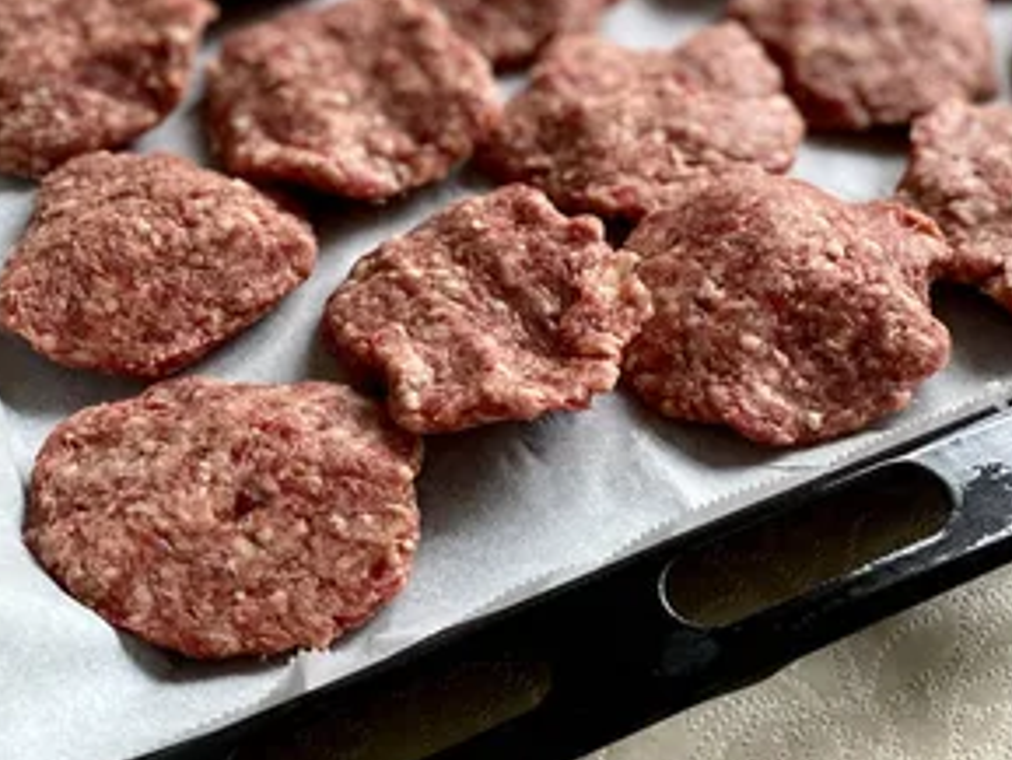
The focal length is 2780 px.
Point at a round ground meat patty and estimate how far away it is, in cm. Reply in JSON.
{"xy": [229, 513], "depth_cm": 55.9}
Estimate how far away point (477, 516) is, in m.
0.569
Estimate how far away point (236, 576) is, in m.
0.548
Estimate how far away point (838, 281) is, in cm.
60.1
